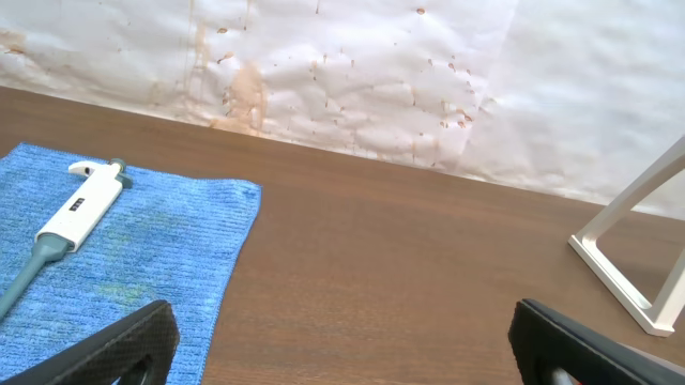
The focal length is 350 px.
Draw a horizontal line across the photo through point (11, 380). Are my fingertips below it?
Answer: no
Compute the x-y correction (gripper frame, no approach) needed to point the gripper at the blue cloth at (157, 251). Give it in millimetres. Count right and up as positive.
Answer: [-181, -121]
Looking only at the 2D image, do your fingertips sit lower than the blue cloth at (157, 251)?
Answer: yes
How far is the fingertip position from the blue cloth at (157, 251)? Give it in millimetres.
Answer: 286
